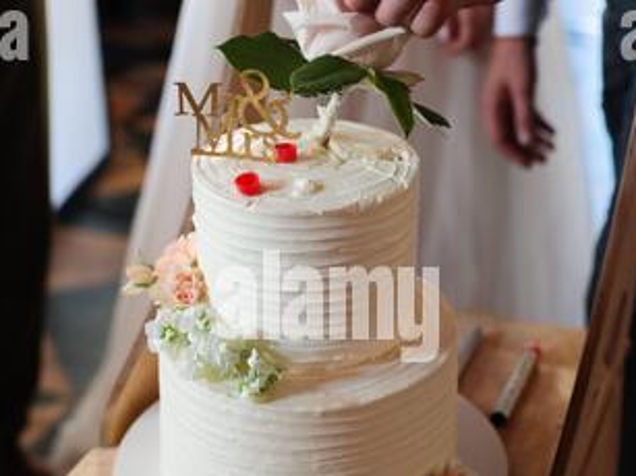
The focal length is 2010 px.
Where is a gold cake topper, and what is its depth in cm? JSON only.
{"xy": [239, 119], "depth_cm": 149.4}
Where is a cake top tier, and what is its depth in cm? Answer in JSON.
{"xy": [320, 174], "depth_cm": 144.7}
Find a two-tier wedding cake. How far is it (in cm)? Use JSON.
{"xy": [307, 321], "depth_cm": 143.0}
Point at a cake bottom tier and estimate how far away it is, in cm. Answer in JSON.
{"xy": [311, 452], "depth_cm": 144.0}
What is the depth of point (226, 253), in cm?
143.1
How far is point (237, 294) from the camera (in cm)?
144.2
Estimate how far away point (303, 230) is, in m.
1.394
